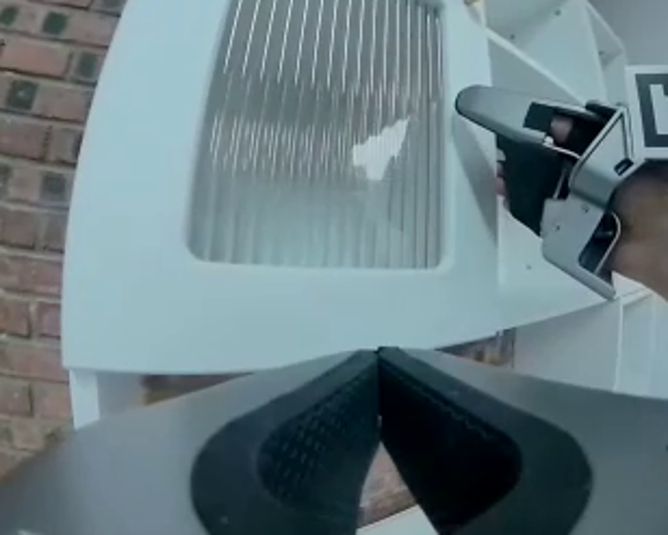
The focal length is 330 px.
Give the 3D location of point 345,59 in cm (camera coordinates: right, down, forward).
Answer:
(0.6, -14.8, 20.2)

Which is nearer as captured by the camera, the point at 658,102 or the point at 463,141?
the point at 658,102

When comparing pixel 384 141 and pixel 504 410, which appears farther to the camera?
pixel 384 141

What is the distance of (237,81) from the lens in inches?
6.83

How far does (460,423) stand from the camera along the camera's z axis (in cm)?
7.6

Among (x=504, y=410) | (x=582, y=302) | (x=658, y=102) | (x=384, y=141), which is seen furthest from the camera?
(x=582, y=302)

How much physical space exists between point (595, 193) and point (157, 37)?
0.277 meters

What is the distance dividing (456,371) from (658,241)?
0.188m

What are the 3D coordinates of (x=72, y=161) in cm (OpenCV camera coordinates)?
(-35.9, -12.2, 37.1)

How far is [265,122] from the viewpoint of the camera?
18.5cm

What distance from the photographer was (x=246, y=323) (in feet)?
0.608

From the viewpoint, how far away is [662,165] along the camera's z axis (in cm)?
13.3

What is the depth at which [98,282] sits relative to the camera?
0.151 metres

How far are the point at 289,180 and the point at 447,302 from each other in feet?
0.484

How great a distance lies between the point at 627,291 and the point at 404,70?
0.596 metres

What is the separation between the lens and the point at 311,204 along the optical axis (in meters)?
0.206

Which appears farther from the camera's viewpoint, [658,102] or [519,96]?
[519,96]

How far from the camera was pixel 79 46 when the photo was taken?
34.2 centimetres

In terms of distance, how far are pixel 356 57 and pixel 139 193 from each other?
6.80 inches

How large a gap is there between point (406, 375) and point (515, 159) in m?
0.216

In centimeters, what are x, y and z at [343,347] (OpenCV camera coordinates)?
(0.6, 5.1, 21.3)

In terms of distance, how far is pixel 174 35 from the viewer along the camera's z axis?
146mm

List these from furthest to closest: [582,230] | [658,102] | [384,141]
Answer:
[384,141], [582,230], [658,102]
